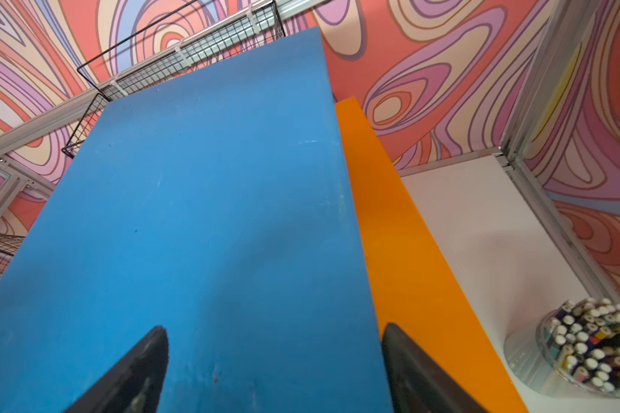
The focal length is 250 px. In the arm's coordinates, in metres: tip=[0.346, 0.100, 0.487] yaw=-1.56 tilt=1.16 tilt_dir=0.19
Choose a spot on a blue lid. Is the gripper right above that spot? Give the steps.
Blue lid: pixel (203, 293)
Where the gripper would land: (285, 342)
Offset right in the image ≈ -0.042 m
Offset up in the image ≈ 0.021 m
Image right, in the arm's axes = (cos(yaw), sin(yaw)) = (cos(-1.56), sin(-1.56)) = (0.011, -1.000)
Image up, in the arm's axes = (-sin(yaw), cos(yaw)) = (1.000, 0.011)
Move = offset right · image right + offset up · image up = -0.042 · (0.011, -1.000) + 0.021 · (1.000, 0.011) = (0.021, 0.042) m
Goal = tip + move = (0.346, 0.100) + (0.021, 0.042) = (0.367, 0.142) m
Distance to move = √(0.021² + 0.042²) = 0.047 m
Lined up (within 0.02 m)? 0.047 ≥ 0.02, so no
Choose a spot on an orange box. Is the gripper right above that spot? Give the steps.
Orange box: pixel (445, 327)
Where the gripper would land: (285, 342)
Offset right in the image ≈ 0.078 m
Offset up in the image ≈ 0.024 m
Image right, in the arm's axes = (cos(yaw), sin(yaw)) = (cos(-1.56), sin(-1.56)) = (0.011, -1.000)
Image up, in the arm's axes = (-sin(yaw), cos(yaw)) = (1.000, 0.011)
Move = offset right · image right + offset up · image up = 0.078 · (0.011, -1.000) + 0.024 · (1.000, 0.011) = (0.025, -0.078) m
Goal = tip + move = (0.346, 0.100) + (0.025, -0.078) = (0.371, 0.022) m
Distance to move = √(0.025² + (-0.078)²) = 0.082 m
Lined up (within 0.02 m)? 0.082 ≥ 0.02, so no
